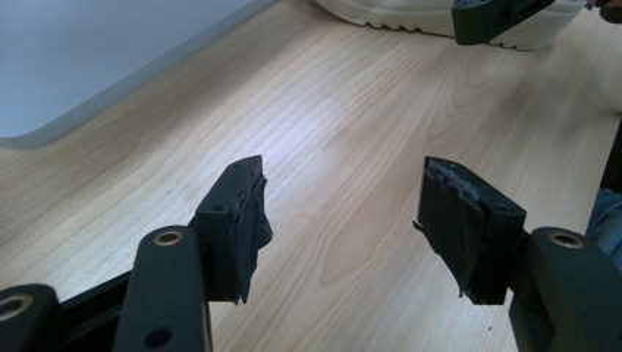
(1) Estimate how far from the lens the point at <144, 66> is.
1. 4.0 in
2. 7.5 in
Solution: 2. 7.5 in
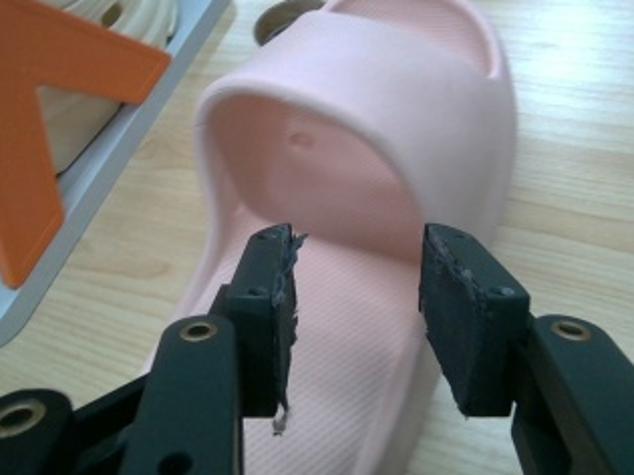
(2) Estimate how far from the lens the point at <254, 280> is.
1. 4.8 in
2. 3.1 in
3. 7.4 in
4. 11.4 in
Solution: 2. 3.1 in
